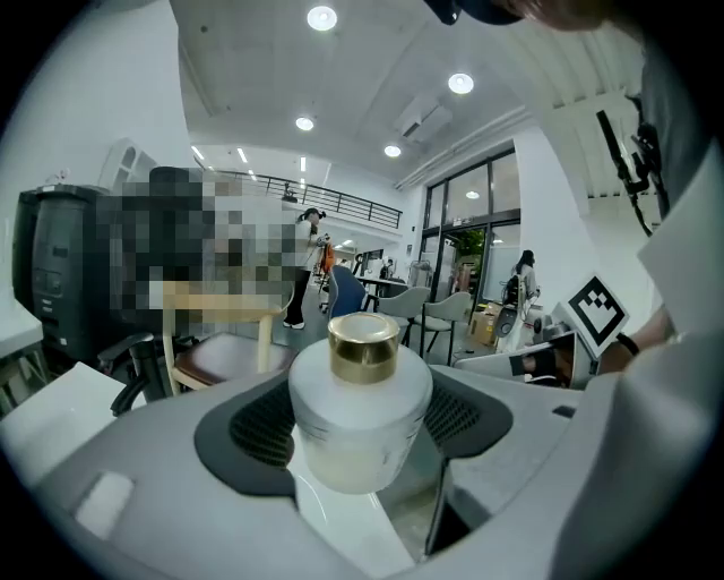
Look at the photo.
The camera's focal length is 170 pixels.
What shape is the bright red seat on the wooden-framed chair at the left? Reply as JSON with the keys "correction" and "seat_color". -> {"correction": "The seat on the wooden-framed chair is not bright red.", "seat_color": "dark brown"}
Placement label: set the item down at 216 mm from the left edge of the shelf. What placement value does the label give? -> The label gives a placement value of 216 mm.
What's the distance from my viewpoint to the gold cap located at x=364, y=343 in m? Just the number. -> 0.06
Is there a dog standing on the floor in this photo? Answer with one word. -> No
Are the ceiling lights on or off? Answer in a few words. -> They are on.
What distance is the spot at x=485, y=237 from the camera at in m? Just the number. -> 3.60
